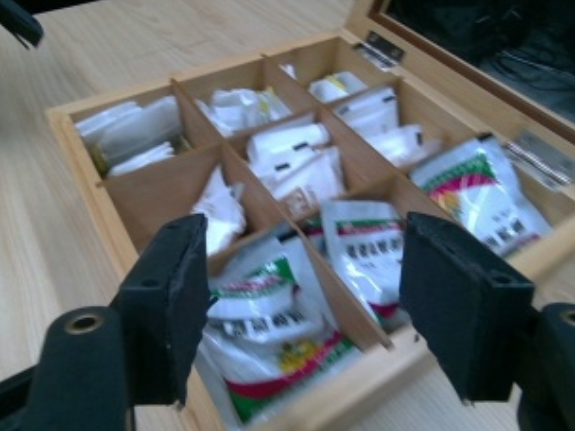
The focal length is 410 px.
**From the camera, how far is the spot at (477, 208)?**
In this image, the depth of the spot at (477, 208) is roughly 23.6 cm.

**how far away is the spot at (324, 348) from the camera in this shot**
In camera coordinates, the spot at (324, 348) has a depth of 18.0 cm.

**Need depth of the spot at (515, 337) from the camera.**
In this image, the depth of the spot at (515, 337) is roughly 7.2 cm.

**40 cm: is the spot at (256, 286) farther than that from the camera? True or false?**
false

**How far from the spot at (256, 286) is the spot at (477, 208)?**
Measured in 3D, the distance from the spot at (477, 208) to the spot at (256, 286) is 13.6 cm.

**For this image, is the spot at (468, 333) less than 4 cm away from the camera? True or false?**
false

